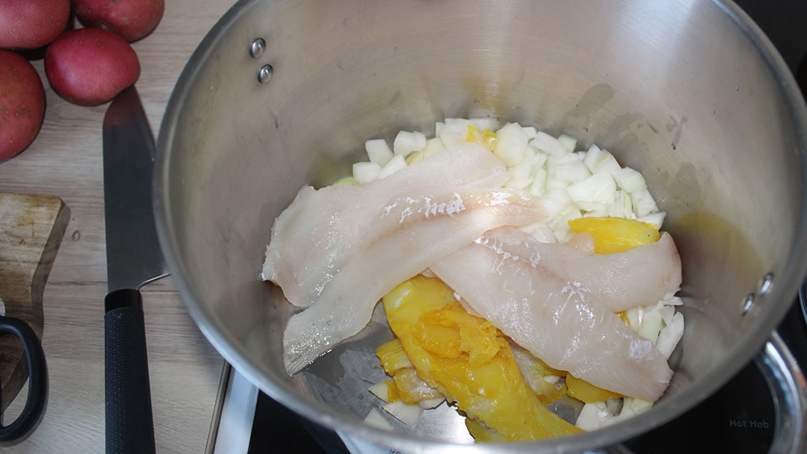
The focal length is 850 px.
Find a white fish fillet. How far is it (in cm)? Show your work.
Pixel: (400, 260)
Edges: (283, 344), (506, 190)
Apparent size = √((506 - 283)² + (344 - 190)²) = 271 px
True size ≈ 17.4 cm
Distance = focal length · true size / apparent size = 850 · 17.4 / 271 = 54.6 cm
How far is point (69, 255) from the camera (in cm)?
57.1
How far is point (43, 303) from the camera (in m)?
0.560
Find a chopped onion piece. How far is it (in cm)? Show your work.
Pixel: (594, 189)
Edges: (569, 192), (616, 187)
Apparent size = √((616 - 569)² + (192 - 187)²) = 47 px
True size ≈ 3.3 cm
Distance = focal length · true size / apparent size = 850 · 3.3 / 47 = 59.7 cm
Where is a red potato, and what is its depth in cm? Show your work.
Pixel: (90, 66)
Edges: (45, 66), (140, 66)
Apparent size = 140 - 45 = 95 px
True size ≈ 6.5 cm
Distance = focal length · true size / apparent size = 850 · 6.5 / 95 = 58.2 cm
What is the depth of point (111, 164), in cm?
57.9
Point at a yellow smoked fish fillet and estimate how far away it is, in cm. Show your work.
Pixel: (467, 361)
Edges: (394, 289), (551, 437)
Apparent size = √((551 - 394)² + (437 - 289)²) = 216 px
True size ≈ 13.1 cm
Distance = focal length · true size / apparent size = 850 · 13.1 / 216 = 51.6 cm
